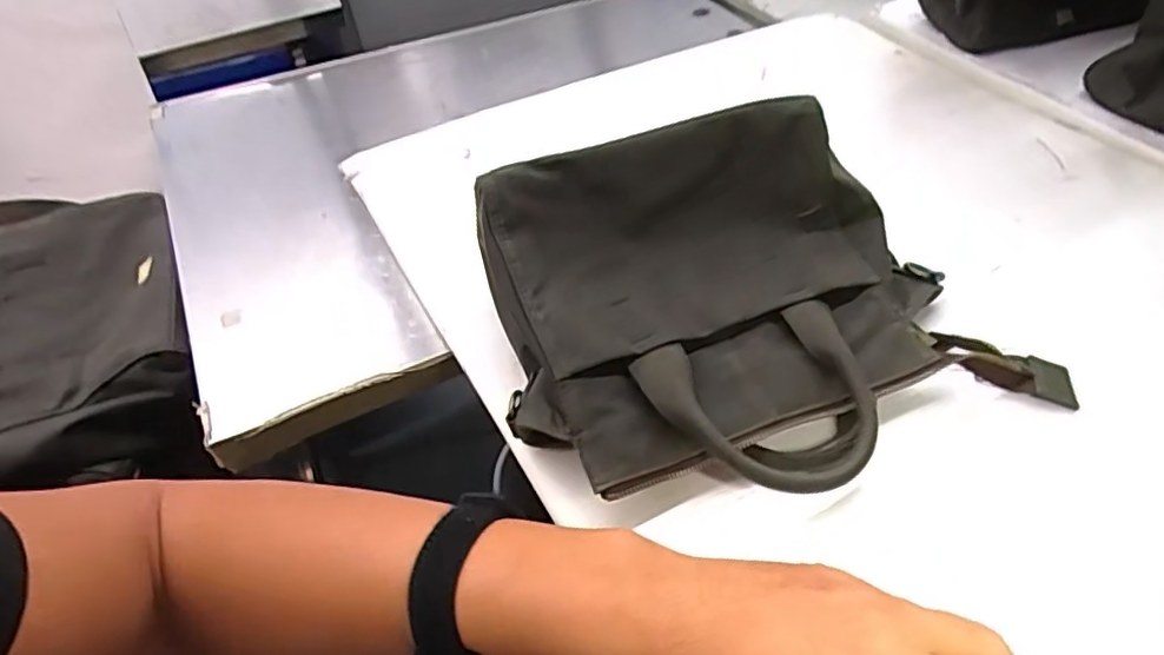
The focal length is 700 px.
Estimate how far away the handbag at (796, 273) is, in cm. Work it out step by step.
Edges: (591, 489), (1065, 367)
True size ≈ 30.2 cm
Size in the image = √((1065 - 591)² + (489 - 367)²) = 489 px
Distance = focal length × true size / size in the image = 700 × 30.2 / 489 = 43.2 cm
